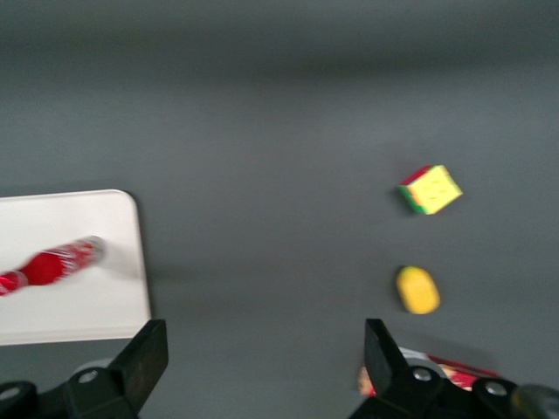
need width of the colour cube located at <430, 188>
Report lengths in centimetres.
7.6 centimetres

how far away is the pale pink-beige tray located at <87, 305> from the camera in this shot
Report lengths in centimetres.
60.5 centimetres

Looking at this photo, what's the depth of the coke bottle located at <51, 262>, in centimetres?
47.4 centimetres

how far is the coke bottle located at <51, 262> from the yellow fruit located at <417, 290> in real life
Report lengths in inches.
21.7 inches

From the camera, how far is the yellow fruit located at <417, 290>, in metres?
0.539 metres

